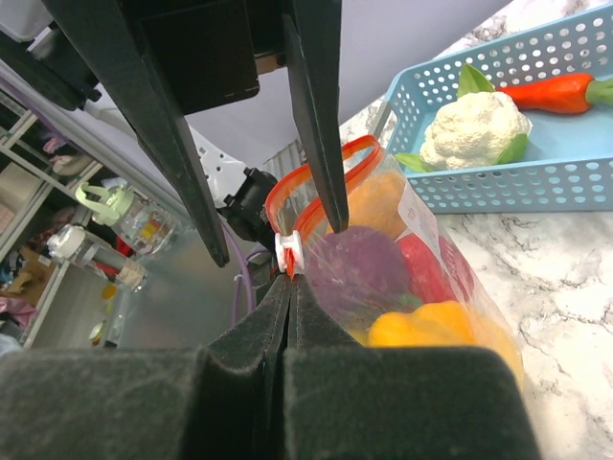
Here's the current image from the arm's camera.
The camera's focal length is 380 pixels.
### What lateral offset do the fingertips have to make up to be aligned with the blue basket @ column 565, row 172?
8.9 in to the right

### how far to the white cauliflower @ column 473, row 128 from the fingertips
About 13.2 in

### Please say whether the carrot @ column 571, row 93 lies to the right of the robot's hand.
Yep

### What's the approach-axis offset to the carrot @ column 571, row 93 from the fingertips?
About 11.4 in

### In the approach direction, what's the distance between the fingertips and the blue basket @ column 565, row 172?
About 6.3 in

